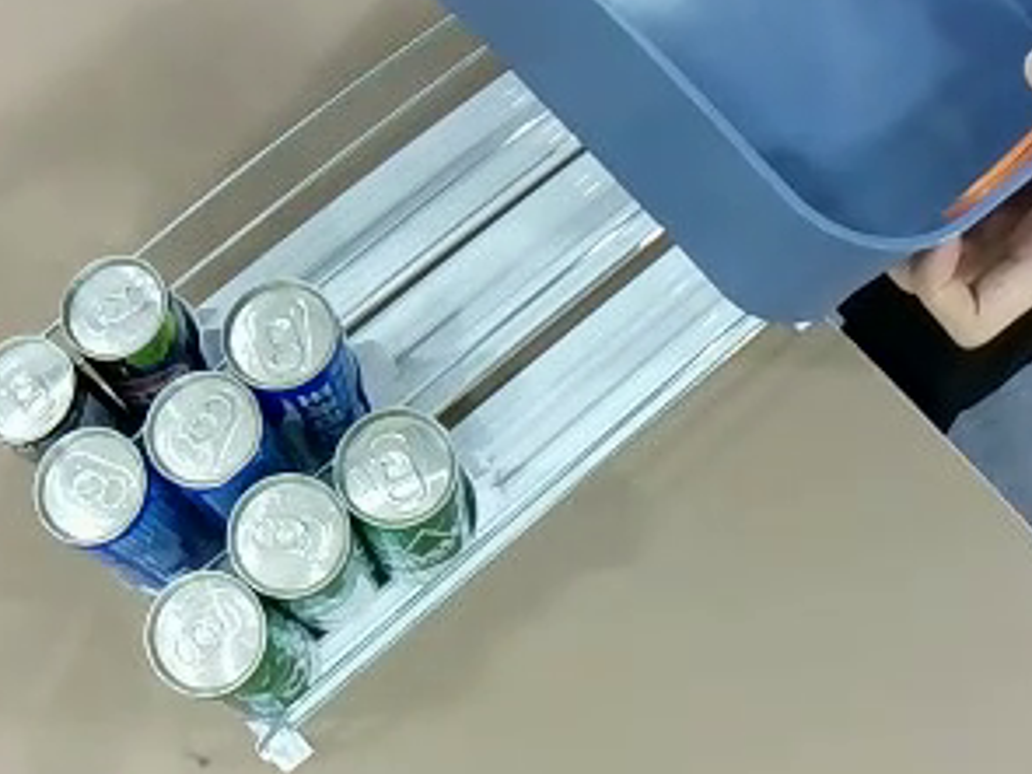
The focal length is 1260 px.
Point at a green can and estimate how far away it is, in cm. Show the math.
Pixel: (400, 474)
Edge pixels: (356, 514), (459, 462)
Apparent span = √((459 - 356)² + (514 - 462)²) = 115 px
Actual span ≈ 4.7 cm
Distance from the camera = focal length × actual span / apparent span = 1260 × 4.7 / 115 = 51.5 cm
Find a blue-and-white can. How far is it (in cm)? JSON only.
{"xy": [96, 492], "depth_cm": 51.4}
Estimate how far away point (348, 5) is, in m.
0.732
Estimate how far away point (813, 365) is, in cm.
67.5
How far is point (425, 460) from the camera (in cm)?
51.7
